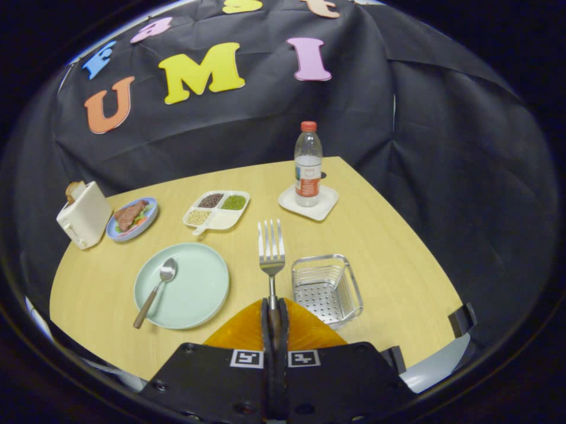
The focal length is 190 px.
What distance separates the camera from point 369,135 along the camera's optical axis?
31.10 inches

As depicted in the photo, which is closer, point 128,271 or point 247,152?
point 128,271

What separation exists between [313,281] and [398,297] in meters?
0.155

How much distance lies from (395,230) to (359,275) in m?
0.168

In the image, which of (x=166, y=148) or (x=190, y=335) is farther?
(x=166, y=148)

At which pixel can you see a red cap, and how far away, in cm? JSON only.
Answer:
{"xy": [309, 126], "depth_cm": 34.8}

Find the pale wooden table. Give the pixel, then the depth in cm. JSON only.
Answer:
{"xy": [381, 247], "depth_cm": 34.2}

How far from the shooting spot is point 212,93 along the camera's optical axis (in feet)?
1.931

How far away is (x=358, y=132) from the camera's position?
0.786 metres

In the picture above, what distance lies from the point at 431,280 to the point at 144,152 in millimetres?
1094

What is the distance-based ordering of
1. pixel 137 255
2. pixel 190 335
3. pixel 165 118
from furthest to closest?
pixel 165 118, pixel 137 255, pixel 190 335

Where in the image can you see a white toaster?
(85,215)

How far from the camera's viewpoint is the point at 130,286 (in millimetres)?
277

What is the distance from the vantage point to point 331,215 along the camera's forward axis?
44.0 cm

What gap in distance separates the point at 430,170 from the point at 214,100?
987 millimetres

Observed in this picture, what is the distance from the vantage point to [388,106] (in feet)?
2.195

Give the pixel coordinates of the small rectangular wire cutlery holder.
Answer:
(326, 288)

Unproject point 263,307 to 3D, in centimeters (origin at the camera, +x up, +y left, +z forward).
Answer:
(-7.5, 1.3, 11.5)

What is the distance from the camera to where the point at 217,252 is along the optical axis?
1.207ft

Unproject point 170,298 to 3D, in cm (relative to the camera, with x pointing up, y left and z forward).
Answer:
(-17.9, 20.6, 26.5)

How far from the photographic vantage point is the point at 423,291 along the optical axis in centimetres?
23.4

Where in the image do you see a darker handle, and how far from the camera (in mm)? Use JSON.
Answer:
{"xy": [157, 290], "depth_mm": 263}

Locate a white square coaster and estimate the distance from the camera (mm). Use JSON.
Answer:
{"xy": [309, 203], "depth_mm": 459}
